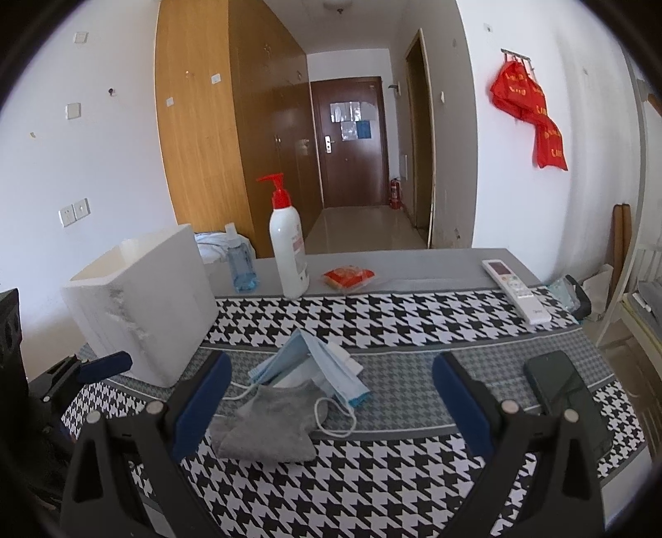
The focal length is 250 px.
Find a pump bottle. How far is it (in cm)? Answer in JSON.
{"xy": [288, 244], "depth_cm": 37.2}
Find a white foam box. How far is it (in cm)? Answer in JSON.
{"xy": [141, 302], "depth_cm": 22.2}
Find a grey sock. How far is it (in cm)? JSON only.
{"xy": [269, 426], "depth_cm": 19.9}
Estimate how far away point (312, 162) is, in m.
3.130
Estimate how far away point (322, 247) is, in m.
2.518
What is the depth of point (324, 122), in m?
3.189
